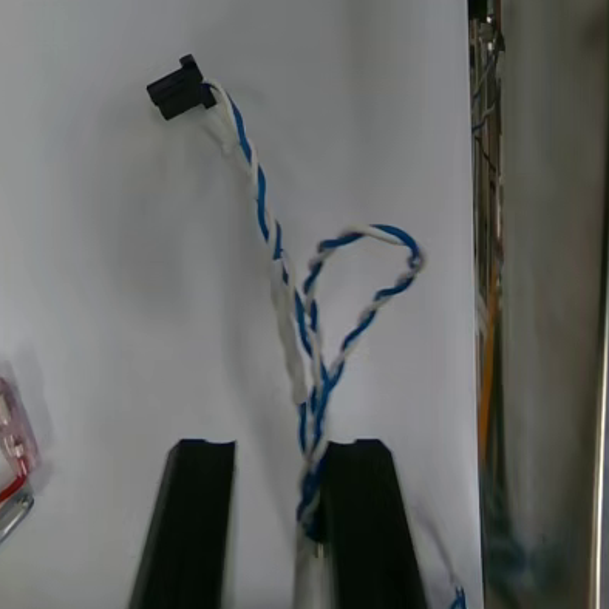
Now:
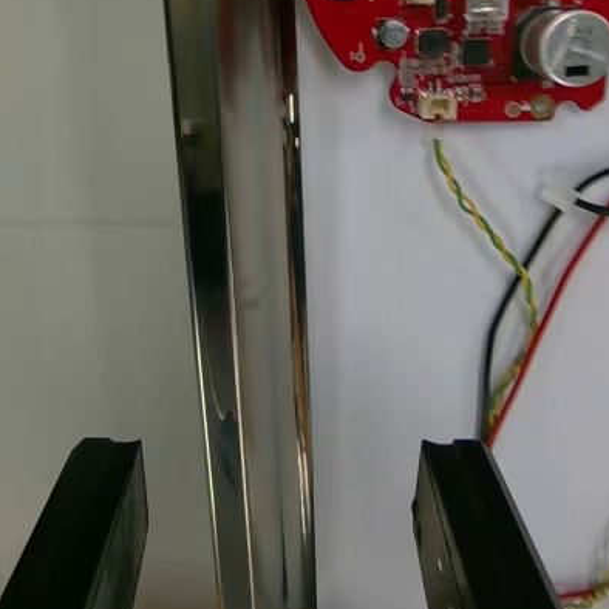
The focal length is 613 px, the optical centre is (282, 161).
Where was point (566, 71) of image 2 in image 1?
out of view
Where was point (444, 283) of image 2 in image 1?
out of view
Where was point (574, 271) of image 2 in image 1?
out of view
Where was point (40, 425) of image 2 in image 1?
out of view
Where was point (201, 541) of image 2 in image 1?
out of view
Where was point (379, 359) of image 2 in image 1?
out of view
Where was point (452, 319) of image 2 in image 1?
out of view
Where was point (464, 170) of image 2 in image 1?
out of view
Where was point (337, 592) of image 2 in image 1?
out of view
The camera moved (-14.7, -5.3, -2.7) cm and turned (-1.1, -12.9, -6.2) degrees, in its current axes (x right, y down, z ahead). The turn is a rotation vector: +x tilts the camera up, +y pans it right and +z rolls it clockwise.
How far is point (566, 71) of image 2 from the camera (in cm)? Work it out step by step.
In image 1: out of view, so can't triangulate
Depth ≈ 12.9 cm
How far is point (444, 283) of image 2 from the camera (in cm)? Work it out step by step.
In image 1: out of view, so can't triangulate
Depth ≈ 16.9 cm
